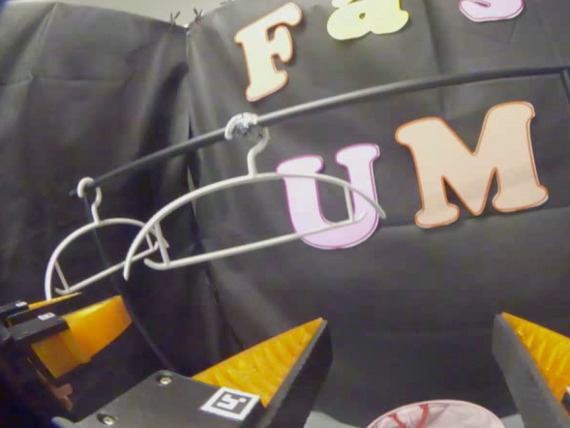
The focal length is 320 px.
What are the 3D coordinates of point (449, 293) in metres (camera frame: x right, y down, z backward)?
(0.422, 0.255, -0.716)

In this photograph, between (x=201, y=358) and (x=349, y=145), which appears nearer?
(x=349, y=145)

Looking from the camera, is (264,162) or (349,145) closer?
(349,145)

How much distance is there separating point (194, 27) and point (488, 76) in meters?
1.257

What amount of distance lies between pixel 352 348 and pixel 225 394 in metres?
0.952

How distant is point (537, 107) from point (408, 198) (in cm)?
42.8

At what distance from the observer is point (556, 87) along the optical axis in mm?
461

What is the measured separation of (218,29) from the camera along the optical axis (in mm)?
1009

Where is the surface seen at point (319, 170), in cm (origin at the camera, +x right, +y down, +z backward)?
(9.8, -13.9, -87.7)

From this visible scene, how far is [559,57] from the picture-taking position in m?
0.437

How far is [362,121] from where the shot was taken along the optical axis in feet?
2.544

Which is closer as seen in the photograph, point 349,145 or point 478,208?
point 478,208

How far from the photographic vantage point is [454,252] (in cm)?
69.2

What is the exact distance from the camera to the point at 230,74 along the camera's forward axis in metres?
1.001

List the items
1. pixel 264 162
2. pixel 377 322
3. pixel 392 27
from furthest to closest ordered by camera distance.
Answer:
pixel 264 162 → pixel 377 322 → pixel 392 27

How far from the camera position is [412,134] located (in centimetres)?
68.1

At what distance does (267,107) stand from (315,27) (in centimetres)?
32.6

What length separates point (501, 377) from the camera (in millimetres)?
677

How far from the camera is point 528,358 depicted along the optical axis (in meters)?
0.079

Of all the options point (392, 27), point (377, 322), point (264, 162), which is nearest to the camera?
point (392, 27)

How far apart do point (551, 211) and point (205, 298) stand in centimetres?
115.9

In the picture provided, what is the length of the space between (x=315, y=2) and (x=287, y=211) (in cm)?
76.9

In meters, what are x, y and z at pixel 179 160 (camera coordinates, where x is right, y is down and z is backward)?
(-0.392, -0.200, -1.050)
